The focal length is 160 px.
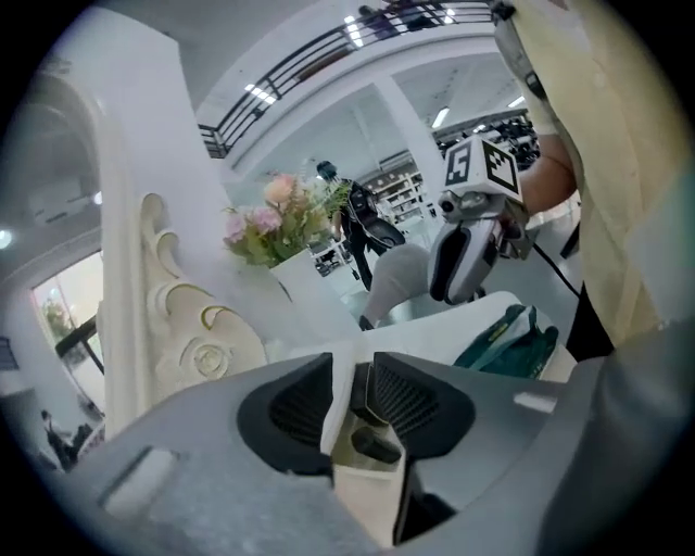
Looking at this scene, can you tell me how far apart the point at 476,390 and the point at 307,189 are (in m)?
0.301

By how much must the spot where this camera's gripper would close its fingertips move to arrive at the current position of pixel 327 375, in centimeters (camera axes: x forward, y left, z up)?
(-1.4, 2.3, -1.3)

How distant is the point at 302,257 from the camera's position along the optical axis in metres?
0.260

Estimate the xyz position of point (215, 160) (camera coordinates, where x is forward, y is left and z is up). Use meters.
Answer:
(1.716, 1.984, 1.657)

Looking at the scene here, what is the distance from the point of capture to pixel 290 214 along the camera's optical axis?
0.765 feet

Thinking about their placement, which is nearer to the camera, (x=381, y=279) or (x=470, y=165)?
(x=470, y=165)

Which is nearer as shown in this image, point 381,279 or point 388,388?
point 388,388

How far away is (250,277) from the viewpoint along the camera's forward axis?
0.951 feet

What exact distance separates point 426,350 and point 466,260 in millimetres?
183

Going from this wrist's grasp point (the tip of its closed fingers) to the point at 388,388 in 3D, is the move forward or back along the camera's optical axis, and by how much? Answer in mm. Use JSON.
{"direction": "back", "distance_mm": 30}

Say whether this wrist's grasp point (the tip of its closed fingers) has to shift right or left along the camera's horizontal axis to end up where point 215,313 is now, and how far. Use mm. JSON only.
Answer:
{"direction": "left", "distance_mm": 188}

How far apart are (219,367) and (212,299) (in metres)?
0.091

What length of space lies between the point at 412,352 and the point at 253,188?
3468 mm

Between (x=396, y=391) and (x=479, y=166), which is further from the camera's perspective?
(x=479, y=166)

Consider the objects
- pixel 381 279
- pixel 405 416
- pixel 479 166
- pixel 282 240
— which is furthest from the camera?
pixel 381 279

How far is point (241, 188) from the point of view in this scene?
232.7 centimetres

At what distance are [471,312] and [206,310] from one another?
43.8cm

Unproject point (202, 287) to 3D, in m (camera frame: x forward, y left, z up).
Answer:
(0.203, 0.229, -0.023)

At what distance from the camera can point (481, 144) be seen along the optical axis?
0.119 m

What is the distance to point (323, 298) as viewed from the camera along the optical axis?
28.1 centimetres

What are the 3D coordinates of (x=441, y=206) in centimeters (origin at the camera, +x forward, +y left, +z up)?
(19.7, -12.2, 8.9)

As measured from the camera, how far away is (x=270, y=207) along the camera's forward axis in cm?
20.9

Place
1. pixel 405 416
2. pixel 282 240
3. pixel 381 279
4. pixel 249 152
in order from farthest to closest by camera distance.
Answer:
pixel 249 152, pixel 381 279, pixel 282 240, pixel 405 416

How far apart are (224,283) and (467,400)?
12.69 inches

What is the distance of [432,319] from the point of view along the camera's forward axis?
316 millimetres

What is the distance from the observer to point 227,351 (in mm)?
165

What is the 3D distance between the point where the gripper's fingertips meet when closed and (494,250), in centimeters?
17.1
